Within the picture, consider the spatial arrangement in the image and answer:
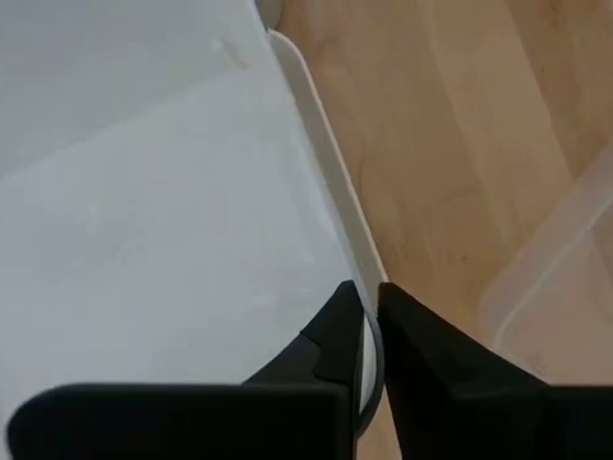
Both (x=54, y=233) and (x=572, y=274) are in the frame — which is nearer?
(x=572, y=274)

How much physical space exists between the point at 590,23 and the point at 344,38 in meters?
0.14

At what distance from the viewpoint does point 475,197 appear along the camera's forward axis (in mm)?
224

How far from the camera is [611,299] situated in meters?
0.21

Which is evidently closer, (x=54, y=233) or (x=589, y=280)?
(x=589, y=280)

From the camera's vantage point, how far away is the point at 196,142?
0.723ft

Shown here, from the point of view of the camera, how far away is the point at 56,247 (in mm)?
236

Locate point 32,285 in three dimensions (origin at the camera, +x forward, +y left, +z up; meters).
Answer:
(0.238, 0.151, -0.031)

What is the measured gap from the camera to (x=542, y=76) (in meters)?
0.22

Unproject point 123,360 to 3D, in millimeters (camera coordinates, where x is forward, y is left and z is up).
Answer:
(223, 96, -69)

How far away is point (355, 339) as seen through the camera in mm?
74

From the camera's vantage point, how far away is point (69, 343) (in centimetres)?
23.2

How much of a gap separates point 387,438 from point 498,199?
148 millimetres

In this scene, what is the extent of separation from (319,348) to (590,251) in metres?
0.20

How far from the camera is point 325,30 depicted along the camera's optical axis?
24.7cm

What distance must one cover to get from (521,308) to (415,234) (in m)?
0.07

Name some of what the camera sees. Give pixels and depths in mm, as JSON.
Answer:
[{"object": "white basket", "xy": [127, 203], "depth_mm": 228}]
